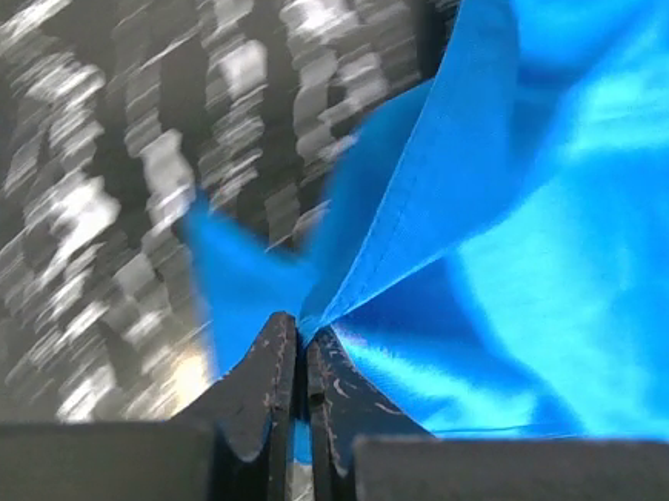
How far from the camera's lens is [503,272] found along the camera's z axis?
0.35 meters

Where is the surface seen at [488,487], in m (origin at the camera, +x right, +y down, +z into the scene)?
(0.010, 0.016, 0.041)

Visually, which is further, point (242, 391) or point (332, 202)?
point (332, 202)

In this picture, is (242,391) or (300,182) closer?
(242,391)

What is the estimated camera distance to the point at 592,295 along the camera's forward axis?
355 mm

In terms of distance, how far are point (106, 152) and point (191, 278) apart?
0.298 ft

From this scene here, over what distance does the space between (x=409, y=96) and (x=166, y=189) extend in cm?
15.3

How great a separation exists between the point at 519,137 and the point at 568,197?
4.7cm

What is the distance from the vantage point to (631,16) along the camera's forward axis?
357 mm

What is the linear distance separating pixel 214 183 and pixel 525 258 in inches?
7.33

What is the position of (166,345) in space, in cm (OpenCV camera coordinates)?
(-9.6, 5.4, 34.0)

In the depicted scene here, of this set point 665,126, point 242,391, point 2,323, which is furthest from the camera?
point 665,126

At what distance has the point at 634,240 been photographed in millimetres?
360

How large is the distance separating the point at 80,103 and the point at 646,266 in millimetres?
350

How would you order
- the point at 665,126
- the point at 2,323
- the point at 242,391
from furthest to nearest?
the point at 665,126 > the point at 2,323 > the point at 242,391

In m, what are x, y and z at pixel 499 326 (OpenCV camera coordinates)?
(0.094, 0.044, 0.347)

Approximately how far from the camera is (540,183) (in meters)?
0.35

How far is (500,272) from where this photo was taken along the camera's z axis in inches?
13.73

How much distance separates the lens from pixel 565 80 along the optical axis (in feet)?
1.17

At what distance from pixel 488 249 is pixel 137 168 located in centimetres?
21.0

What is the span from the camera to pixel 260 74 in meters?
0.36

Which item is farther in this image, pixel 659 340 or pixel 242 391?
pixel 659 340

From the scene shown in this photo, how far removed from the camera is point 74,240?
1.129 feet
